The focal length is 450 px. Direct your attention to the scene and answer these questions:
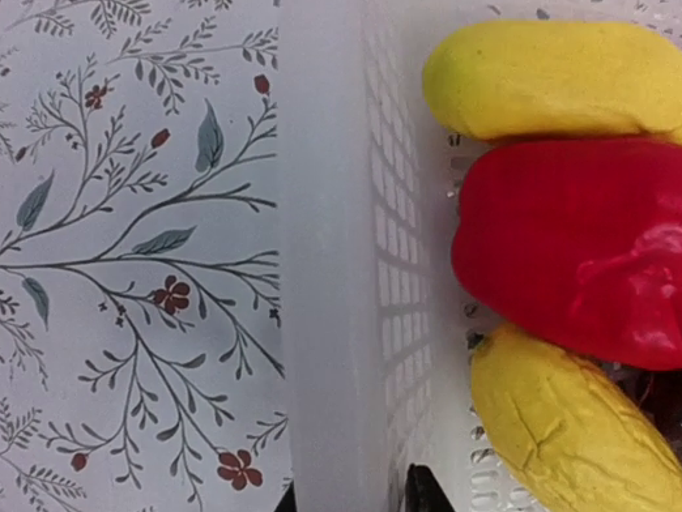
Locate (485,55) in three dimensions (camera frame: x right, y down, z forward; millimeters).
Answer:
(41, -59, 116)

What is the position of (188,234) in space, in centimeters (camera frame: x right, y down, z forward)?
(-6.2, -0.9, 17.5)

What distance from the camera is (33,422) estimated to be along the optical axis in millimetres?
170

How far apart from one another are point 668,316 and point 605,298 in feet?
0.062

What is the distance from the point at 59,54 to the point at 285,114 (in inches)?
8.20

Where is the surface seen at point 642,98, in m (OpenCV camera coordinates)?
(0.091, -0.048, 0.108)

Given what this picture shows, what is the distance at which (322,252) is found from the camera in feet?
0.211

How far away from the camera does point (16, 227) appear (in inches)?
7.11

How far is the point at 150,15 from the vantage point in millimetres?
189

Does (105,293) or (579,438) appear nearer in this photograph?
(579,438)

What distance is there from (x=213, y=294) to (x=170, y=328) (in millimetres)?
24

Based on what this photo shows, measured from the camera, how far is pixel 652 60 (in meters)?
0.108

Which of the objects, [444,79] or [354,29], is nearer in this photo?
[354,29]

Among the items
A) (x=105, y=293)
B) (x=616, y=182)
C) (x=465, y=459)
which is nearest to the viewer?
(x=616, y=182)

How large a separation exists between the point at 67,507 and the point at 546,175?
0.243 meters

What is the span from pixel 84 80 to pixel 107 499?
201 millimetres

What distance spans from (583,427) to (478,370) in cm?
3.8

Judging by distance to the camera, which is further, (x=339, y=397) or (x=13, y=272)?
(x=13, y=272)

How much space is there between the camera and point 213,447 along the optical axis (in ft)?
0.542

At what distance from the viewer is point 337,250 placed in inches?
2.52

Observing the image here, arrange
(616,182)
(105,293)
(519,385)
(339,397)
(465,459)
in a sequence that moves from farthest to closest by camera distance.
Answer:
(105,293)
(465,459)
(519,385)
(616,182)
(339,397)

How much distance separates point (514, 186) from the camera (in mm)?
115

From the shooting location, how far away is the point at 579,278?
0.103m
